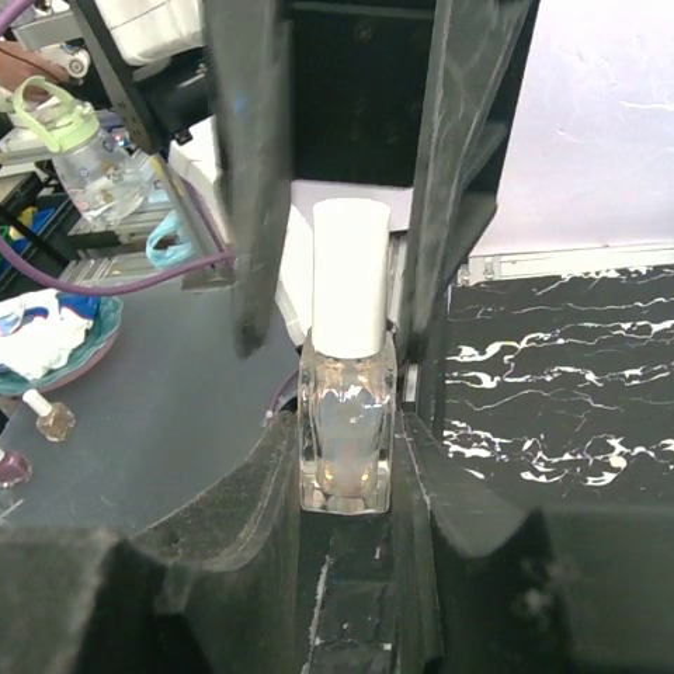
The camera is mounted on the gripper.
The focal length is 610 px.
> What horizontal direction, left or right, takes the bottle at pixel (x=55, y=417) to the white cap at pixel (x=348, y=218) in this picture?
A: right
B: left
A: right
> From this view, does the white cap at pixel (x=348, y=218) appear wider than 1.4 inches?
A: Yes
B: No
B: No
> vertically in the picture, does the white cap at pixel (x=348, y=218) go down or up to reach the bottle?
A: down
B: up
A: down
